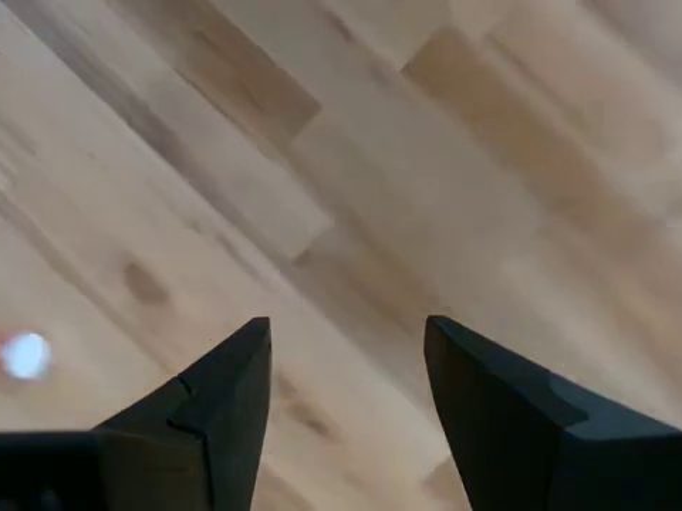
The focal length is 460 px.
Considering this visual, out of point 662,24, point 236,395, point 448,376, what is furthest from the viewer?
point 662,24

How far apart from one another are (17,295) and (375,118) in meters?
0.247

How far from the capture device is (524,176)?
26.2 cm

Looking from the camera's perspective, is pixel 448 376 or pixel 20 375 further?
pixel 20 375

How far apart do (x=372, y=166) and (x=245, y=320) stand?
0.383 feet

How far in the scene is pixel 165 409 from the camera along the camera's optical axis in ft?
0.203

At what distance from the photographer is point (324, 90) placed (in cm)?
26.6

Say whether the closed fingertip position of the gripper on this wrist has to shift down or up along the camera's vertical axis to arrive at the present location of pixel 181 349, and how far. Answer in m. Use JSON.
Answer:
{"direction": "down", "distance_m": 0.039}

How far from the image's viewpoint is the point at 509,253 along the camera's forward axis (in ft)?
0.865

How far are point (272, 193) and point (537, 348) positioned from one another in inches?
6.87

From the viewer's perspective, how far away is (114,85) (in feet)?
0.891

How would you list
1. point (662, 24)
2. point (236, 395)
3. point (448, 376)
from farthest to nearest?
point (662, 24), point (448, 376), point (236, 395)

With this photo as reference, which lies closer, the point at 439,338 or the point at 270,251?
the point at 439,338

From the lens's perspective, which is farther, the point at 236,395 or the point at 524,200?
the point at 524,200

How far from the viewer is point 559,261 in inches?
10.34

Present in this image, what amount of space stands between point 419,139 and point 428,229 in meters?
0.051

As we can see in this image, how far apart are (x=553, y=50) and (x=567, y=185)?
75 mm

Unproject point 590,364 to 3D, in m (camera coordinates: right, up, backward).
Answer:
(0.138, -0.060, -0.263)

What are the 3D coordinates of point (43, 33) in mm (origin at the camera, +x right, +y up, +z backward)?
(-186, 139, -273)

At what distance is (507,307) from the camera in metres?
0.264

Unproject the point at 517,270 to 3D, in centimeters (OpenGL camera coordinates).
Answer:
(9.8, -0.8, -26.4)

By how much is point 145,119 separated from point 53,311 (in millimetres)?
133

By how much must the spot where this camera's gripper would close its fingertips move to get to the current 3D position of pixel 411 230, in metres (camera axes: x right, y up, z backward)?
(0.036, 0.033, -0.156)

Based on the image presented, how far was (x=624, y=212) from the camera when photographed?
10.27 inches

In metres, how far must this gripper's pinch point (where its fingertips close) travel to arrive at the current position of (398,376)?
0.168

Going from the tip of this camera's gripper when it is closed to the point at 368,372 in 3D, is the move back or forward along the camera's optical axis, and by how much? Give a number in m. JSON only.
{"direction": "forward", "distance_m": 0.158}

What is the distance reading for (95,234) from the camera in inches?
10.77
